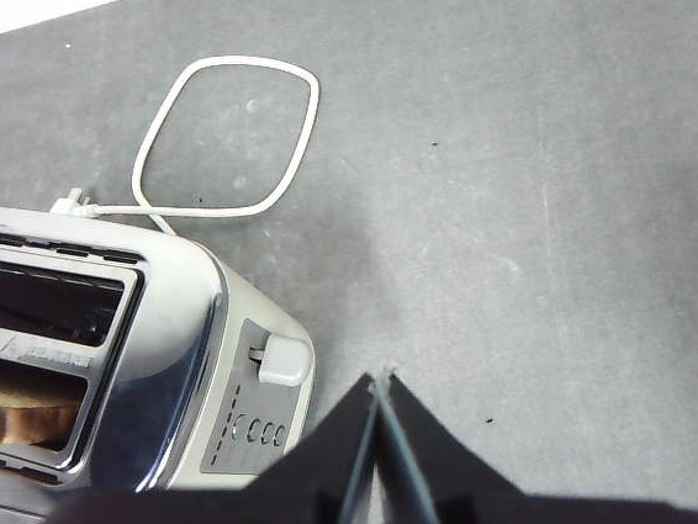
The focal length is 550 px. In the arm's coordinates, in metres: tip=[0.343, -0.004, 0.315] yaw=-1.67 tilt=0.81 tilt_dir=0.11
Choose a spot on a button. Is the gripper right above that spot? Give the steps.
Button: pixel (285, 360)
Spot straight below the gripper: (467, 476)
Error right in the picture ≈ -0.092 m
Error up in the picture ≈ 0.052 m
Picture right, in the arm's axes = (cos(yaw), sin(yaw)) = (cos(-1.67), sin(-1.67)) = (-0.099, -0.995)
Picture up, in the arm's axes = (-sin(yaw), cos(yaw)) = (0.995, -0.099)
Move = error right × picture right + error up × picture up = -0.092 × (-0.099, -0.995) + 0.052 × (0.995, -0.099) = (0.061, 0.086) m
Goal = tip + move = (0.343, -0.004) + (0.061, 0.086) = (0.404, 0.082) m
Distance to move = √(0.061² + 0.086²) = 0.105 m
Lined up (within 0.02 m)? 0.105 ≥ 0.02, so no
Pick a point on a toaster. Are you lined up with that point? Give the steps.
Toaster: pixel (169, 379)
Spot straight below the gripper: (467, 476)
Error right in the picture ≈ -0.134 m
Error up in the picture ≈ 0.034 m
Picture right, in the arm's axes = (cos(yaw), sin(yaw)) = (cos(-1.67), sin(-1.67)) = (-0.099, -0.995)
Picture up, in the arm's axes = (-sin(yaw), cos(yaw)) = (0.995, -0.099)
Move = error right × picture right + error up × picture up = -0.134 × (-0.099, -0.995) + 0.034 × (0.995, -0.099) = (0.047, 0.130) m
Goal = tip + move = (0.343, -0.004) + (0.047, 0.130) = (0.390, 0.126) m
Distance to move = √(0.047² + 0.130²) = 0.138 m
Lined up (within 0.02 m)? 0.138 ≥ 0.02, so no
